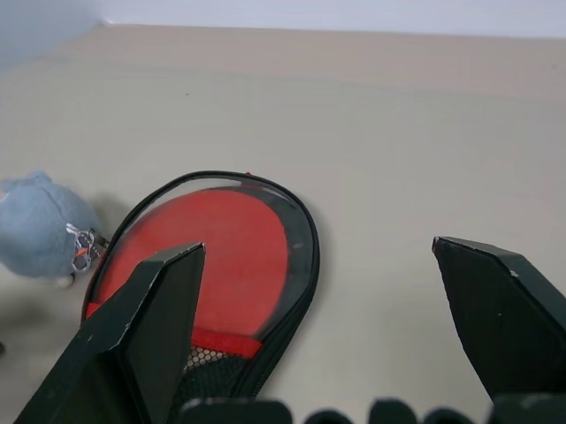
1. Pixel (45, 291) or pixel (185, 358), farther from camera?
pixel (45, 291)
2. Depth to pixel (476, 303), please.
82 mm
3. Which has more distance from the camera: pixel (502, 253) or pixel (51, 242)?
pixel (51, 242)
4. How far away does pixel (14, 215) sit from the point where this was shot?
249 mm
